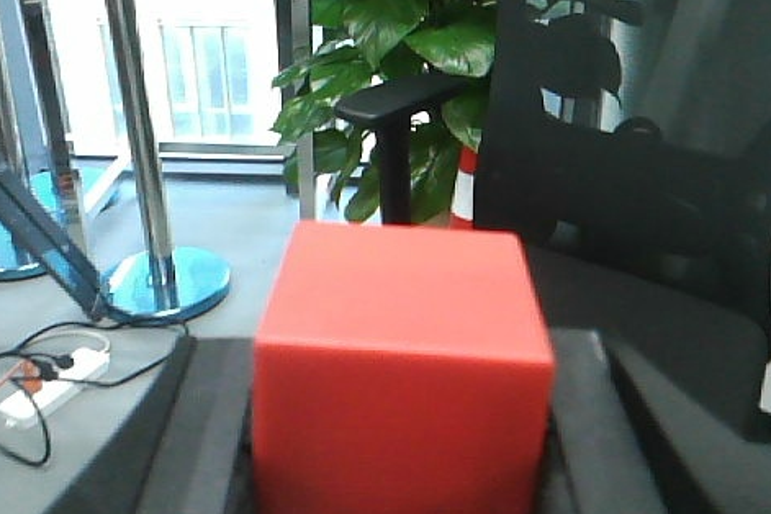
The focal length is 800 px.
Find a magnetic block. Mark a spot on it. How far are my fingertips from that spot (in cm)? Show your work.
Where the fingertips would meet: at (386, 363), depth ≈ 12.0 cm
Magnetic block: at (401, 406), depth ≈ 8.3 cm
Ahead = object depth - fingertip depth = 8.3 - 12.0 = -3.7 cm
Right of the fingertips ≈ 0.2 cm
Down from the fingertips ≈ -0.5 cm
Distance = sqrt(ahead^2 + right^2 + down^2) = sqrt((-3.7)^2 + 0.2^2 + (-0.5)^2) = 3.7 cm
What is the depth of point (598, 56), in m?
1.149
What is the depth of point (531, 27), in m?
1.190
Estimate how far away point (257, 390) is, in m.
0.083
